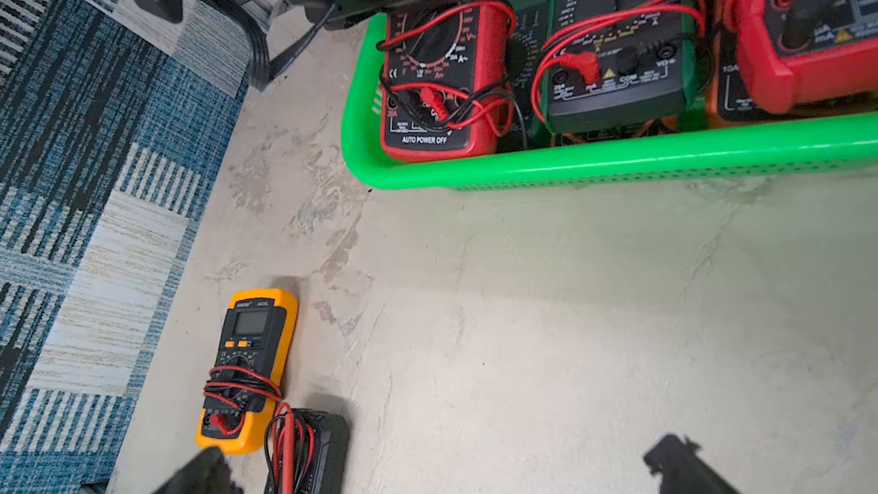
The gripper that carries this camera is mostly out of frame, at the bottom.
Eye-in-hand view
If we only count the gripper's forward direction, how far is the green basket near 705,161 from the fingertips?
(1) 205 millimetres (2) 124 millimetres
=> 2
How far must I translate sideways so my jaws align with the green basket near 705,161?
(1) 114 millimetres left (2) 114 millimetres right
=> 2
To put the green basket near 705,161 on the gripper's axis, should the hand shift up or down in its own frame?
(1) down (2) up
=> 2
